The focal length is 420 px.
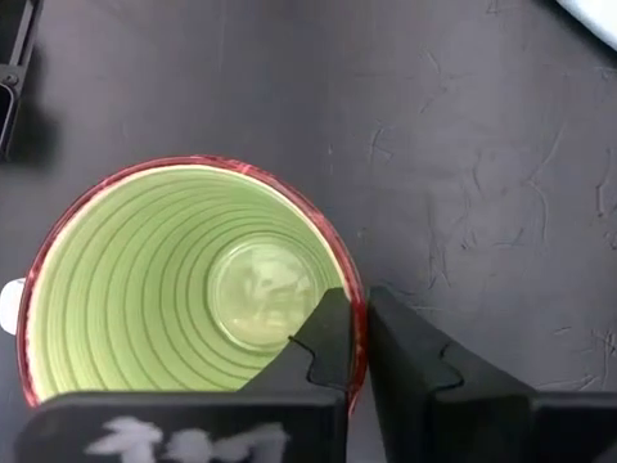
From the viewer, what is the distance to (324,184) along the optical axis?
0.213 m

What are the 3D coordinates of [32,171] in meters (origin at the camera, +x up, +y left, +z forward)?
(0.036, 0.165, 0.250)

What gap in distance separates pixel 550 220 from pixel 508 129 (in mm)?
48

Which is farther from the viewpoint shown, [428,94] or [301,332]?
[428,94]

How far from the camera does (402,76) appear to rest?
0.701 ft

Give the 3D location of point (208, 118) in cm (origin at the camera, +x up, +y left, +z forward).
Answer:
(6.2, 5.5, 23.2)

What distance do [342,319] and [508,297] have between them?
13.7 centimetres

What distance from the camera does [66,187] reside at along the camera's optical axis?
0.244 meters

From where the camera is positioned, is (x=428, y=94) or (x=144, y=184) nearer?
(x=144, y=184)

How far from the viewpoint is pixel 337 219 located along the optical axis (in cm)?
20.9

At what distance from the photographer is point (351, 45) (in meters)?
0.222

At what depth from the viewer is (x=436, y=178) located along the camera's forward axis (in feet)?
0.665

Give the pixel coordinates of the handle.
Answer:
(12,306)

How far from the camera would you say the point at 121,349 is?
0.128 m

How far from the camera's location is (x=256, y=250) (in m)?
0.157

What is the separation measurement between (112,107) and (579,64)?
25.1 centimetres

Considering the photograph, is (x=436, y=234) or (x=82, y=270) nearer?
(x=82, y=270)

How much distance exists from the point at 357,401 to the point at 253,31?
0.204 meters
